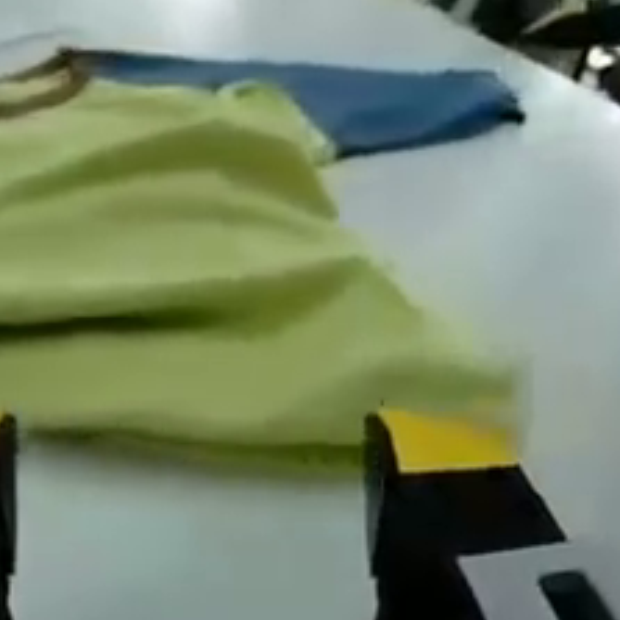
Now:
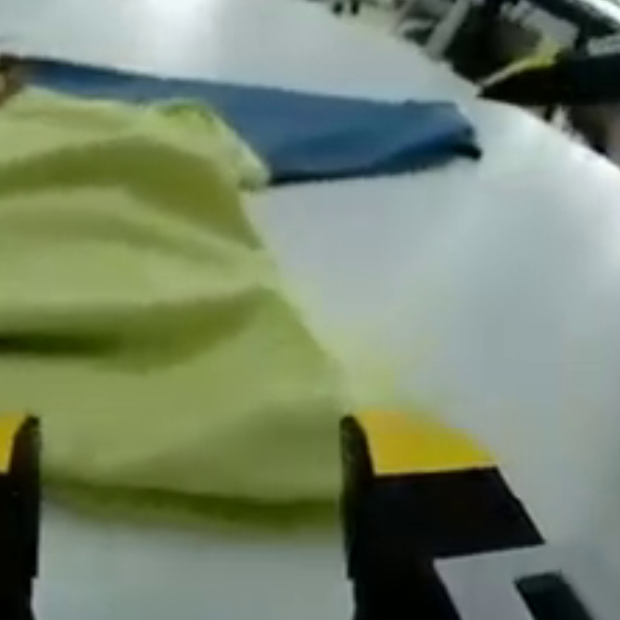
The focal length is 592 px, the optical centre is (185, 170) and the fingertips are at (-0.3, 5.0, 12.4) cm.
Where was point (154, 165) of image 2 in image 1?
[236, 147]
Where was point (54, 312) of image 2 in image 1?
[160, 291]
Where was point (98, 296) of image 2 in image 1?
[200, 272]
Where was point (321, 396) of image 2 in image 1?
[415, 352]
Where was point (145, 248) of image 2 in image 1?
[237, 225]
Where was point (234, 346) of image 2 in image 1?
[332, 310]
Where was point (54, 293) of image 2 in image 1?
[158, 273]
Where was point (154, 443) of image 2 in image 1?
[270, 402]
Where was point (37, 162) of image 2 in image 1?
[123, 150]
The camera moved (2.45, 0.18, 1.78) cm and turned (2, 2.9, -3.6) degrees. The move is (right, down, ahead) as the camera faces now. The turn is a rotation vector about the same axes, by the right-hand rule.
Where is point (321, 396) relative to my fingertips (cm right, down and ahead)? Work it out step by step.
Match in image 1: (415, 352)
Lens distortion: too large to triangulate
Depth by eye ≈ 17.0 cm
Right of the camera ≈ 4.2 cm
Down from the camera ≈ 7.0 cm
Offset = (right, down, depth) - fingertips = (4.2, 7.0, 17.0) - (-0.3, 5.0, 12.4) = (4.5, 2.0, 4.6) cm
Is that point where the fingertips would close? no
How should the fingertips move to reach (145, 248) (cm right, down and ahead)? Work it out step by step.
Match in image 1: (237, 225)
Lens distortion: small
Without the rotation = (237, 225) rotated by (-2, -2.9, 3.6) degrees = (203, 248)
Disparity in x = 203 - 145 = 58 px
Pixels from centre = 203 - 185 = 18 px
Depth = (focal length × move right - pixels from centre × move ahead) / disparity = (592 × 2.45 - 18 × 1.78) / 58 = (1450.4 - 32.04) / 58 = 1418.36 / 58 = 24.5 cm
Right of the camera = (x - centre x) × depth / focal length = (145 - 185) × 24.5 / 592 = -1.7 cm
Down from the camera = (y - centre y) × depth / focal length = (248 - 170) × 24.5 / 592 = 3.2 cm
Offset = (right, down, depth) - fingertips = (-1.7, 3.2, 24.5) - (-0.3, 5.0, 12.4) = (-1.4, -1.8, 12.1) cm
Is that point where the fingertips would close? no
